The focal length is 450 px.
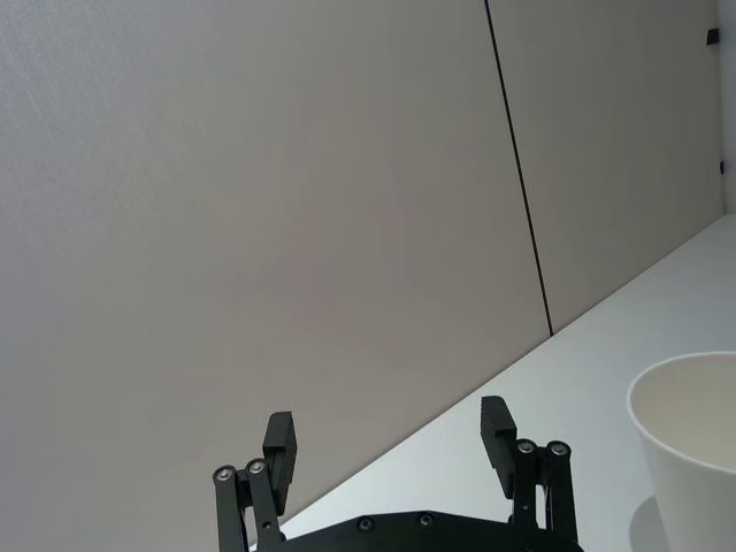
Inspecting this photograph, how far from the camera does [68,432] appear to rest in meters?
0.290

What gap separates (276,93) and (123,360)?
0.715 ft

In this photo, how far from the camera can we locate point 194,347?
326 millimetres

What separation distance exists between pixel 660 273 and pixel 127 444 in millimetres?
614

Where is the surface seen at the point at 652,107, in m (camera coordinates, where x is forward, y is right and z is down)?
(0.554, 0.349, -0.199)

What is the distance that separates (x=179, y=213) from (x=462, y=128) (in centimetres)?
26.4

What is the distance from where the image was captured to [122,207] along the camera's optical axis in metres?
0.295

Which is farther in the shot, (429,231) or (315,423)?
(429,231)

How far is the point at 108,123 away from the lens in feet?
0.939

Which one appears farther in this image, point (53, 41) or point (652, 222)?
point (652, 222)

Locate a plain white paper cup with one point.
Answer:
(692,450)

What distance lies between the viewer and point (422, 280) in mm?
422

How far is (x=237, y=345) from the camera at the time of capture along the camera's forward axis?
0.341 metres

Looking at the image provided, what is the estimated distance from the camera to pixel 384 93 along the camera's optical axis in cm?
38.2

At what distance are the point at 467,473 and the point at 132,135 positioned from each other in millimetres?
353

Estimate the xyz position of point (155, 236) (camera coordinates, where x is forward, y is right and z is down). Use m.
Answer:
(0.306, -0.145, -0.022)

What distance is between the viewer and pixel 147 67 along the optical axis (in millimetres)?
294

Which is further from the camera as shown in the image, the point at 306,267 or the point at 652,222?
the point at 652,222
